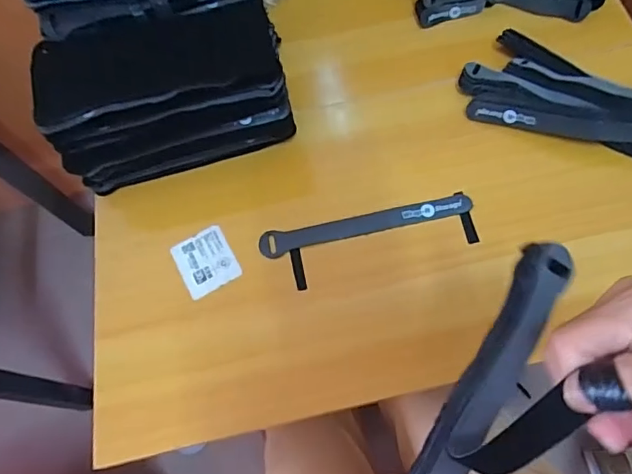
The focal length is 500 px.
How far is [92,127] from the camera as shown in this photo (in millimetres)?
453

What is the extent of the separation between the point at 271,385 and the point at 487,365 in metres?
0.24

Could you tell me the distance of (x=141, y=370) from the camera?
0.44 meters

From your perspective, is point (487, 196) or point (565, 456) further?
point (565, 456)

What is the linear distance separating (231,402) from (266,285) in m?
0.10

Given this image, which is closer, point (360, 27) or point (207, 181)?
point (207, 181)

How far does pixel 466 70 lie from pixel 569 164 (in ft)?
0.46

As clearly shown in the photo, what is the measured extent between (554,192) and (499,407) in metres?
0.30

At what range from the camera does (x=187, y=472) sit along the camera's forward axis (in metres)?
0.91

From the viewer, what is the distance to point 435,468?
0.797 ft

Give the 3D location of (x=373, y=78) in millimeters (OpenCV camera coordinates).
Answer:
(64, -176, 544)

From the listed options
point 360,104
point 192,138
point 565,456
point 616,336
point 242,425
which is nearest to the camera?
point 616,336

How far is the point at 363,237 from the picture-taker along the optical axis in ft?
1.52

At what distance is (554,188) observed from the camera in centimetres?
46.0

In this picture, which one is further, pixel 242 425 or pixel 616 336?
pixel 242 425

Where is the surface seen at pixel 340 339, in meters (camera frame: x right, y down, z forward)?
(0.022, 0.089, 0.434)

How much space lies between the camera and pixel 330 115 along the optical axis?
20.99 inches

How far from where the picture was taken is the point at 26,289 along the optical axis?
1096mm

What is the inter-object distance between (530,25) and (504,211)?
28.4 cm

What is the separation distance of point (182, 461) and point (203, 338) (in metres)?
0.58

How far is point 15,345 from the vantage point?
3.434 ft

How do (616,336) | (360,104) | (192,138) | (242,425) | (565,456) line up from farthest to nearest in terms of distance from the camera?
(565,456), (360,104), (192,138), (242,425), (616,336)

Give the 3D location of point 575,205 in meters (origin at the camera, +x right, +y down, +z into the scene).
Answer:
(0.250, -0.030, 0.455)
